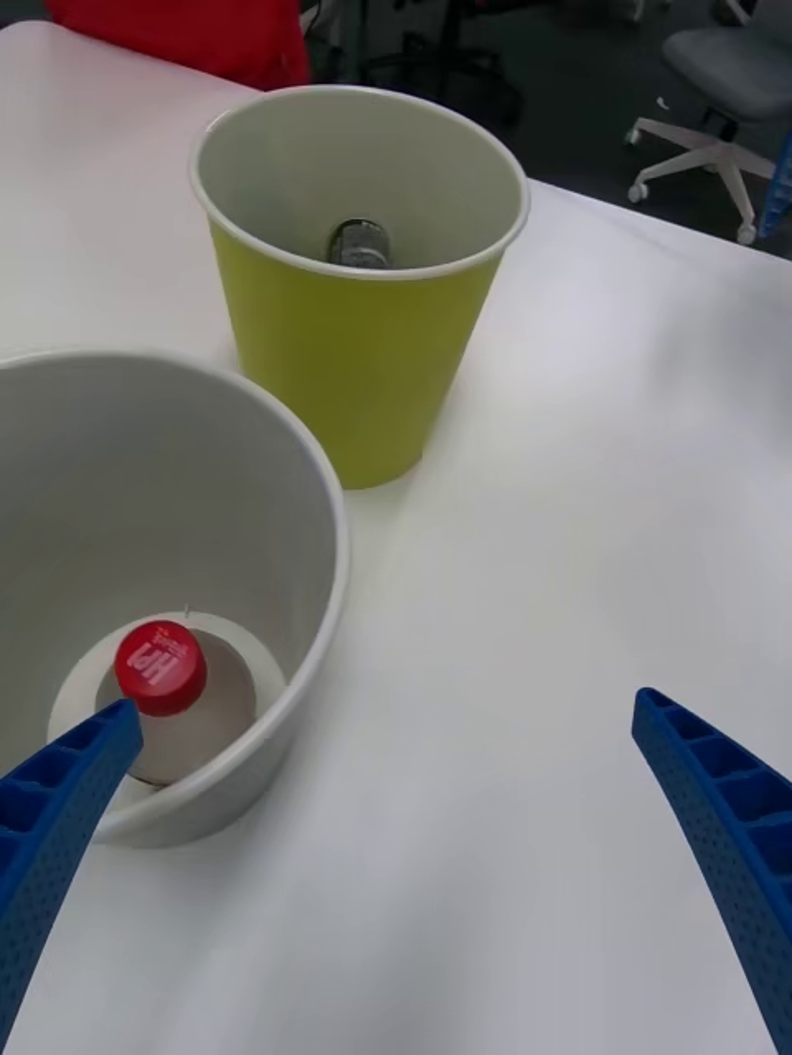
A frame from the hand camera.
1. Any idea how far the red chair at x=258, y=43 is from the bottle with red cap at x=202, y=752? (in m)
~0.952m
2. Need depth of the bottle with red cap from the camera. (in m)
~0.369m
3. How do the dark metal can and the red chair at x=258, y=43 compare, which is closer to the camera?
the dark metal can
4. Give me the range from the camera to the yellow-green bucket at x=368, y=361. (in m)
~0.396m
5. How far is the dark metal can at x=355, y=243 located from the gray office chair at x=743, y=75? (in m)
~2.269m
